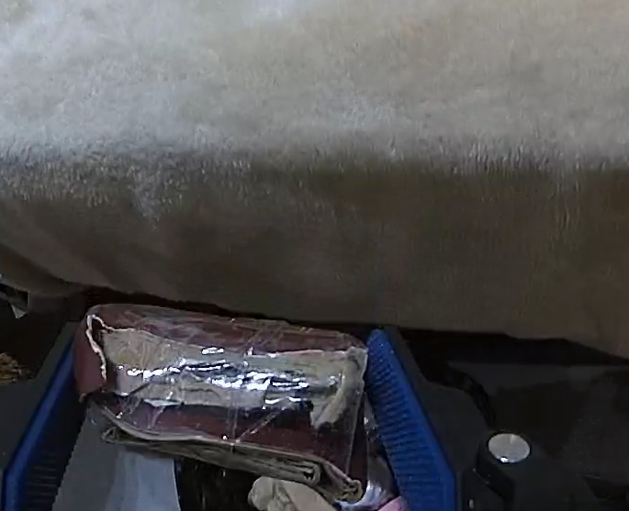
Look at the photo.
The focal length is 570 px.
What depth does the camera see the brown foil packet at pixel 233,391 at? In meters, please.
0.097
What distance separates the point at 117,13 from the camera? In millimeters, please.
171
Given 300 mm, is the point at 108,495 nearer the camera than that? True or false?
False
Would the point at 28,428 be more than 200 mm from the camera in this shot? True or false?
False
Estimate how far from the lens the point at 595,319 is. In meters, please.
0.203
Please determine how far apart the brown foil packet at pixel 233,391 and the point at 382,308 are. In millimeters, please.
145
